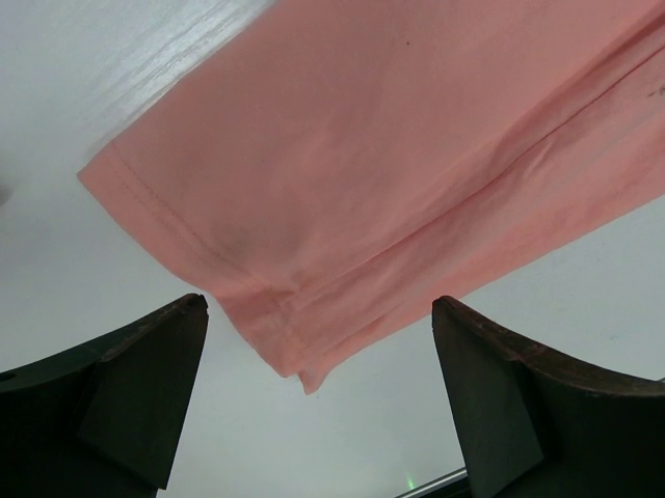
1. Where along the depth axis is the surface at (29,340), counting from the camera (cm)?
24 cm
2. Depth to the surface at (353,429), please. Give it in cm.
32 cm
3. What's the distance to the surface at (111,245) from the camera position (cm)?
21 cm
